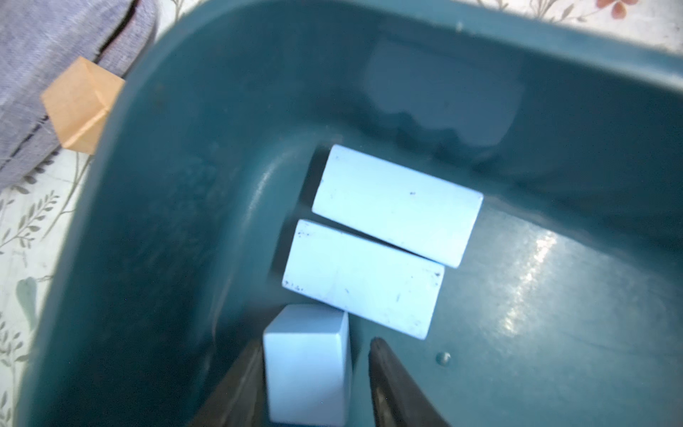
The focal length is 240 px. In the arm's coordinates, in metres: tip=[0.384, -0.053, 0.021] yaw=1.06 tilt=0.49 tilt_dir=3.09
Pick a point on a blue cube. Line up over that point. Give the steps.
Blue cube: at (306, 364)
Where the gripper would land: (325, 346)
Offset right in the image ~ -0.002 m
Offset up in the image ~ 0.005 m (measured parallel to the ground, though from here the point appears below the landing spot)
Image right, in the arm's axes = (cos(yaw), sin(yaw)) = (cos(1.06), sin(1.06)) = (0.489, 0.872)
Image up, in the arm's axes = (-sin(yaw), cos(yaw)) = (-0.872, 0.489)
Move = offset right * image right + offset up * image up = -0.002 * (0.489, 0.872) + 0.005 * (-0.872, 0.489) = (-0.005, 0.001) m
Goal = tip + move = (0.384, -0.053) + (-0.005, 0.001) = (0.379, -0.052) m
Length of the move = sqrt((-0.005)**2 + 0.001**2) = 0.005 m
Lined up to begin with (within 0.02 m)? 0.005 < 0.02, so yes
